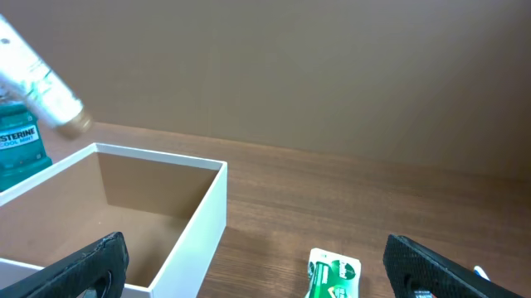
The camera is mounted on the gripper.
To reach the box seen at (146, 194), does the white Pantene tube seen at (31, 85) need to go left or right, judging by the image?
Right.
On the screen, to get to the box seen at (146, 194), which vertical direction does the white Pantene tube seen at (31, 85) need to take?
Down.
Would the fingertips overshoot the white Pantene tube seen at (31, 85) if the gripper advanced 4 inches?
No.
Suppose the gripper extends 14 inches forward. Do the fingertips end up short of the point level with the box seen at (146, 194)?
No.
